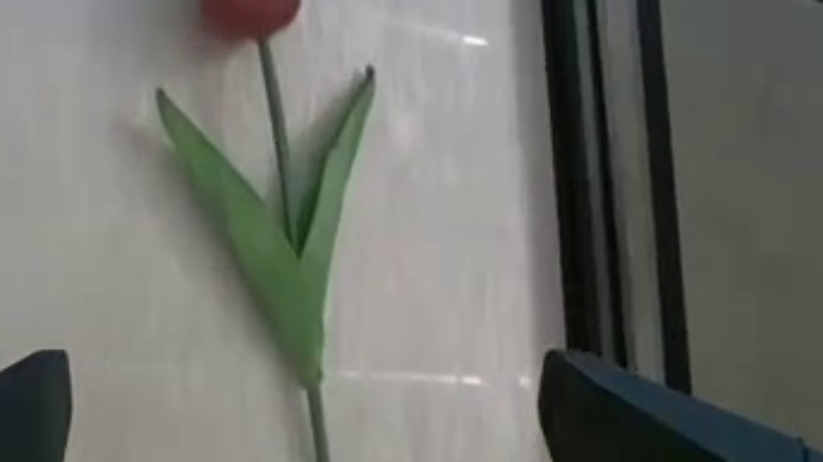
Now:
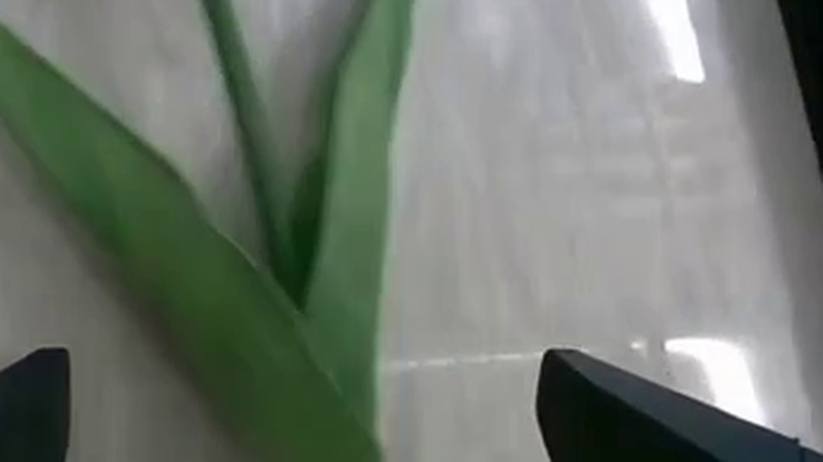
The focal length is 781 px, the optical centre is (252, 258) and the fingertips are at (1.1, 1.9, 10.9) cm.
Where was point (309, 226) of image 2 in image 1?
[310, 228]
